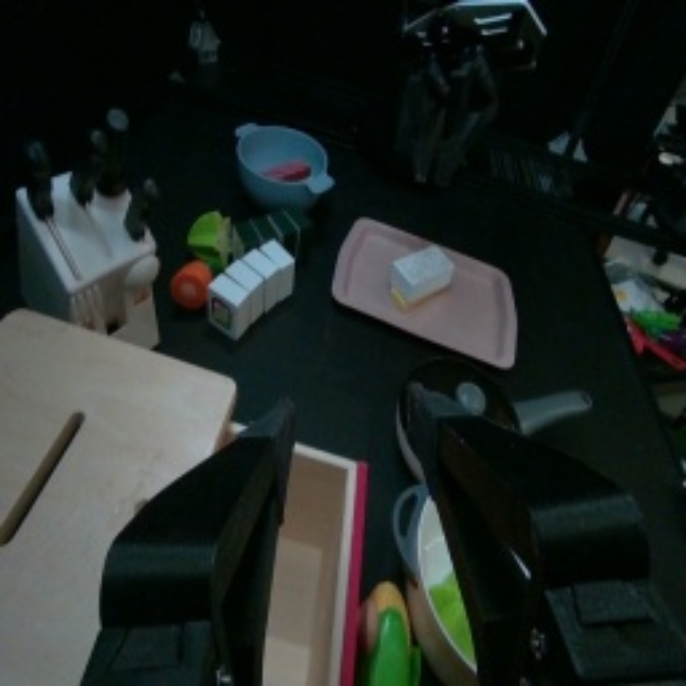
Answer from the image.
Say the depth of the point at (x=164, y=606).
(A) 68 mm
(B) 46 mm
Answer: (A) 68 mm
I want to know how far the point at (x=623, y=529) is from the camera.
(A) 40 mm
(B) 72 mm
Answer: (B) 72 mm
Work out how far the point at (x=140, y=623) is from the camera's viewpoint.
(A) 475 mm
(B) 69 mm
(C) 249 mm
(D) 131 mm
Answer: (B) 69 mm
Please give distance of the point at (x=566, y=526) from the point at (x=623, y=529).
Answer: 10 mm
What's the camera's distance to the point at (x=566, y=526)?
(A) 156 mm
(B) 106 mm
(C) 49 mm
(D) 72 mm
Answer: (D) 72 mm
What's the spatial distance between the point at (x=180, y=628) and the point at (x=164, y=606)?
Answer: 4 mm
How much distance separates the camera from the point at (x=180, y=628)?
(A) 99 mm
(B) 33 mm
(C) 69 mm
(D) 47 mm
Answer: (C) 69 mm
